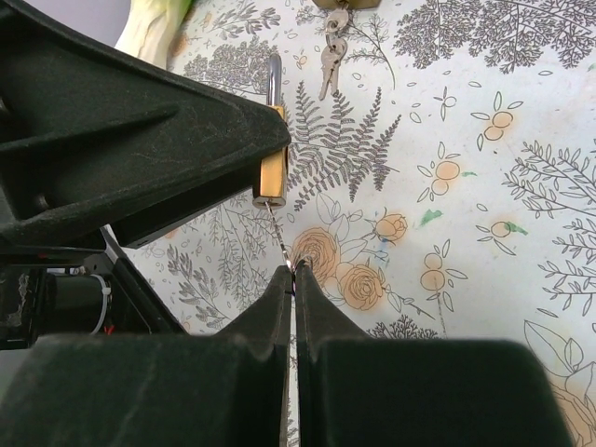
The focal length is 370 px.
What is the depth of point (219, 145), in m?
0.113
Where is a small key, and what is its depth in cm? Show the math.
Pixel: (331, 55)
Endpoints: (323, 98), (337, 39)
Span in pixels = sqrt((337 - 323)^2 + (98 - 39)^2) = 61 px
Physical span ≈ 4.6 cm
Depth = focal length * physical span / span in pixels = 370 * 4.6 / 61 = 27.9 cm
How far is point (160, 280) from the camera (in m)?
0.345
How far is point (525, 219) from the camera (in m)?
0.173
